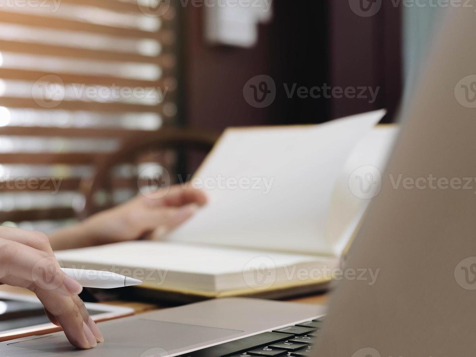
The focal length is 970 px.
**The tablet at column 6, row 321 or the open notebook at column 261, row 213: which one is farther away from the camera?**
The open notebook is more distant.

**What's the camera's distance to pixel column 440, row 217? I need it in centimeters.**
About 31.5 centimeters from the camera.

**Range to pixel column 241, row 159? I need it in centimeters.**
It's roughly 82.7 centimeters from the lens.

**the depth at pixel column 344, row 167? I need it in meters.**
Looks like 0.708 meters.

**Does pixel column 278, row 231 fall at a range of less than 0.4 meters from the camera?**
no

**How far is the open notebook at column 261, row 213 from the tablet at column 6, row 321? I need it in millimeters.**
That's roughly 275 millimeters.

